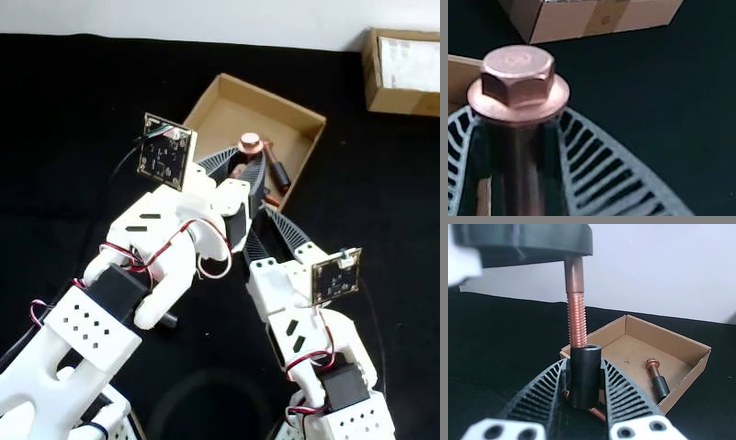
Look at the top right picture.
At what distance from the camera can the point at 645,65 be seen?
0.451m

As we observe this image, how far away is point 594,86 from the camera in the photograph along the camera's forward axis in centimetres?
41.3

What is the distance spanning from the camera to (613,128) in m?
0.390

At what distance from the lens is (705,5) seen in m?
0.553

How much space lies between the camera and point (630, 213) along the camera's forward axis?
0.092m

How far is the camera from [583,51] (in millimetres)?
437

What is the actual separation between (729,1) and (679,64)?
0.504ft

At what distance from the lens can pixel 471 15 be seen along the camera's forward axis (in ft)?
1.408

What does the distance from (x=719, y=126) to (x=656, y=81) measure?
62mm

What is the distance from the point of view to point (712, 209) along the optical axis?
0.375m

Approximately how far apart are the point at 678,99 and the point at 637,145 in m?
0.072

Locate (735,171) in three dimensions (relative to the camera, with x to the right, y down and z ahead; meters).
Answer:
(0.109, 0.047, 0.407)

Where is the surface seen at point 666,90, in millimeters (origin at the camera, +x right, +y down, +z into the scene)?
(63, -15, 439)

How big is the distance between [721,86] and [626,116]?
11.6 cm

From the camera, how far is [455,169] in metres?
0.106

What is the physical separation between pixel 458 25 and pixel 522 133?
12.73 inches

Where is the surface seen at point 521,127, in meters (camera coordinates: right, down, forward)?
(-0.016, 0.004, 0.115)

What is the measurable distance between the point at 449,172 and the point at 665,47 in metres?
0.393
